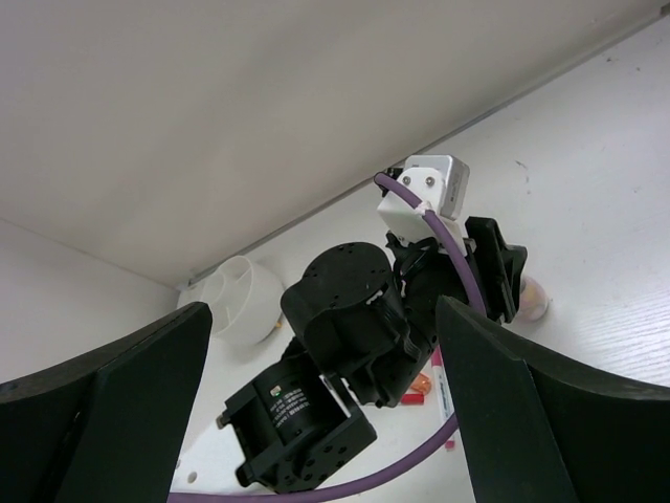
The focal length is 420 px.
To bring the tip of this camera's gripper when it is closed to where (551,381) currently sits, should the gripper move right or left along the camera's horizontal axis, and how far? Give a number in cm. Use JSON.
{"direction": "right", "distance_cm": 4.4}

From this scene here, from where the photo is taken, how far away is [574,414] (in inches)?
2.47

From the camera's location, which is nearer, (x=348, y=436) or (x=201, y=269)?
(x=348, y=436)

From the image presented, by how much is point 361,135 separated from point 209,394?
550 millimetres

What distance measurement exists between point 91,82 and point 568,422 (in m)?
0.73

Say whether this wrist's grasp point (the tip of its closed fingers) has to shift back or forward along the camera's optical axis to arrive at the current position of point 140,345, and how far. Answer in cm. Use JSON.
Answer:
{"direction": "back", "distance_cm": 4.9}

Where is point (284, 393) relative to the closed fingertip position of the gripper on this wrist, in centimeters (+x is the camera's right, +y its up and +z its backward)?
(-2.9, -7.0, -11.7)

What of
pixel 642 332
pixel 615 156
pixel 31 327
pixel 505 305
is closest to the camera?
pixel 505 305

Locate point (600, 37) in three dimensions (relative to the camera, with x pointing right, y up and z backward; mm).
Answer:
(372, 307, -577)

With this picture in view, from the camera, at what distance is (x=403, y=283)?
0.32 meters

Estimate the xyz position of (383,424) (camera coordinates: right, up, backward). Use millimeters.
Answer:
(59, -214, -518)

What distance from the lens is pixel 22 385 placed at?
77mm

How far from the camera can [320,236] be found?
0.78 m

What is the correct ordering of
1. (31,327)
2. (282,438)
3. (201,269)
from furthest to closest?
(201,269), (31,327), (282,438)

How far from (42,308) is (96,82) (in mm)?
494

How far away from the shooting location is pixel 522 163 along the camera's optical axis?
0.56 metres

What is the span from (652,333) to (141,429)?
0.45 metres

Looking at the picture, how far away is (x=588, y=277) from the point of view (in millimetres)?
444

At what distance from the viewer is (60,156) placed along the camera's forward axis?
71.9 cm

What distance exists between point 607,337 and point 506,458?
396 millimetres

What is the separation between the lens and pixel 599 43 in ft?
1.90

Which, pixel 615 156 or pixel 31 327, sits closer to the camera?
pixel 615 156

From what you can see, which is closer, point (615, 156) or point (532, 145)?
point (615, 156)

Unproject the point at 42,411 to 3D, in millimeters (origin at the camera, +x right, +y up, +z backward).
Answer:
(-47, -25, -65)

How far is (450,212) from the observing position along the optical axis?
0.946 ft

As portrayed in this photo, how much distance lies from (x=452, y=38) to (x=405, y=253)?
15.83 inches

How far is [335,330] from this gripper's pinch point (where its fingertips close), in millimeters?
102
